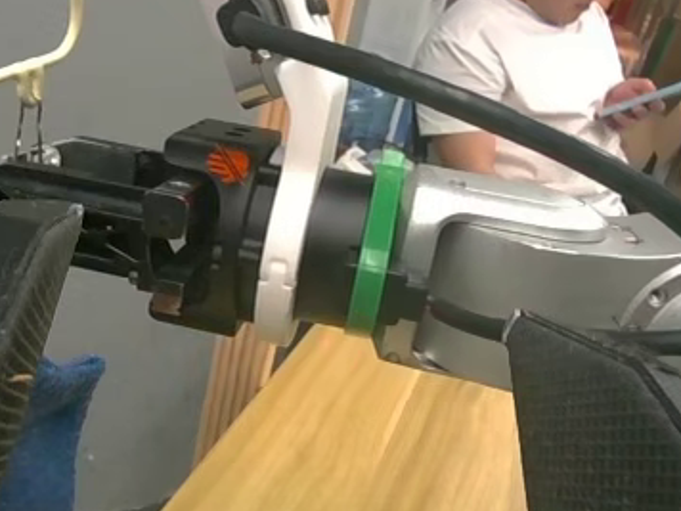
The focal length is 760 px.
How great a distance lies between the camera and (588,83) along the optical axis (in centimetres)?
108.3

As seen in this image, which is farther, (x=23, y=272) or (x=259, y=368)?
(x=259, y=368)

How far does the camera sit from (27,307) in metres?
0.069

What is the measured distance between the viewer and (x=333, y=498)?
489 millimetres

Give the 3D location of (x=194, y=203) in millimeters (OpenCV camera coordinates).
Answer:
(-40, -14, 203)

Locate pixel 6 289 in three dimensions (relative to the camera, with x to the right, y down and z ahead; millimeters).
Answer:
(-31, 3, 67)

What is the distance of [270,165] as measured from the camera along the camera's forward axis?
21.7 centimetres

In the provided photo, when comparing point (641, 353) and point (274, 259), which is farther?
point (274, 259)

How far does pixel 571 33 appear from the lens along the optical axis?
3.556 ft

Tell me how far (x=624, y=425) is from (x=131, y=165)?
0.541 feet

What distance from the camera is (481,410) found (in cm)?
56.6

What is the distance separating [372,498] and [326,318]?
0.303 metres

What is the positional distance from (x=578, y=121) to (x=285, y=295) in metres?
0.950

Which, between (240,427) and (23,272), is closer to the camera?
(23,272)

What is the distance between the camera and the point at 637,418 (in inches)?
3.06

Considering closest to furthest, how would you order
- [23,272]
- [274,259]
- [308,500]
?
[23,272], [274,259], [308,500]

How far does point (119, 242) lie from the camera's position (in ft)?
0.652

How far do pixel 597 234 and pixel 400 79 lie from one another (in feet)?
0.260

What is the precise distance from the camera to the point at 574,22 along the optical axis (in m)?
1.088

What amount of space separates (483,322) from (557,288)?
0.022 metres

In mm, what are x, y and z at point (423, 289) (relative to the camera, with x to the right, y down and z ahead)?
(23, 10, 217)

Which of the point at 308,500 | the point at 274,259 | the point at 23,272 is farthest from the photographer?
the point at 308,500

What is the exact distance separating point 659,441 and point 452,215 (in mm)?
143
